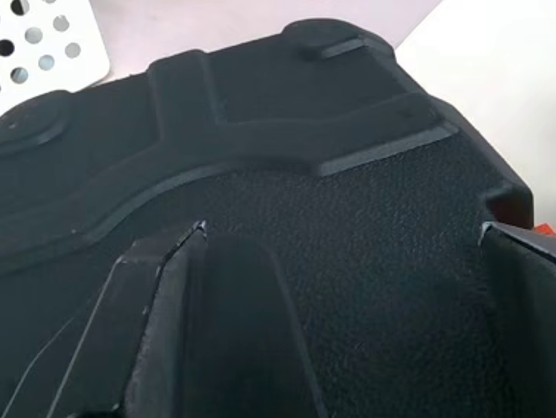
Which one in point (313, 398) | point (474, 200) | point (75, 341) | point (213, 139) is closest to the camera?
point (75, 341)

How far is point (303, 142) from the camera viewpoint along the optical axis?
5.55 inches

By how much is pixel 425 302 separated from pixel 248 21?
263 mm

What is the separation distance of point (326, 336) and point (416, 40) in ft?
0.705

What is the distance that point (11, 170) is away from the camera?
16.6cm

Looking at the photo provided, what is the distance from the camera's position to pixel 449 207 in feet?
0.389

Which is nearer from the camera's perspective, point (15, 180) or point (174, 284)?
point (174, 284)

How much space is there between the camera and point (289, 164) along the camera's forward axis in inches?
5.37

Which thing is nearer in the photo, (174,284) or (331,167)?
(174,284)

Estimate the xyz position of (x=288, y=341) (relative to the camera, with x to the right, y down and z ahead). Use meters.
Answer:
(0.002, 0.023, 0.101)

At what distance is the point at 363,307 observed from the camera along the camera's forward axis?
10.4 cm

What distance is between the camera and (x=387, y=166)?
0.429 feet

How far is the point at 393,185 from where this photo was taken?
0.413 ft

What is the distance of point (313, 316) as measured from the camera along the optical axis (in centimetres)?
10.4

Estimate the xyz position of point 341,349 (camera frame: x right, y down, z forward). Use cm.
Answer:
(1.1, 2.4, 9.8)

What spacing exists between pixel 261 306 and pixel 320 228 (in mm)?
22

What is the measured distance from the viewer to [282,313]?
0.106 metres

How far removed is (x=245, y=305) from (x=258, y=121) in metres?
0.061

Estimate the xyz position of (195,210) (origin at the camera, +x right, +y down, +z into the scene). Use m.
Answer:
(-0.019, 0.000, 0.134)

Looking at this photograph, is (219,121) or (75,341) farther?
(219,121)

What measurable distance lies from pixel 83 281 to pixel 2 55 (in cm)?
19.4

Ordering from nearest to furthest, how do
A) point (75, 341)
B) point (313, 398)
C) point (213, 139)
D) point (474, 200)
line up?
point (75, 341) < point (313, 398) < point (474, 200) < point (213, 139)

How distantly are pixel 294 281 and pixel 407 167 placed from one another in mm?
39
